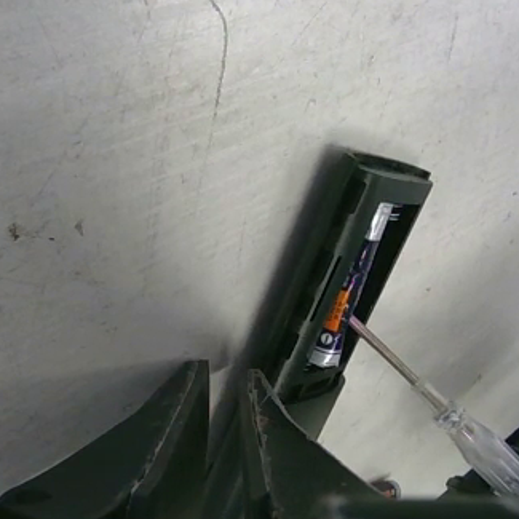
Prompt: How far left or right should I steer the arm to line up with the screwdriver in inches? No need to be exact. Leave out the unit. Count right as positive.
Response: 3

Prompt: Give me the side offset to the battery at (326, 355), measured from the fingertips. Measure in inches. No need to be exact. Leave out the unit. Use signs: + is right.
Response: 1

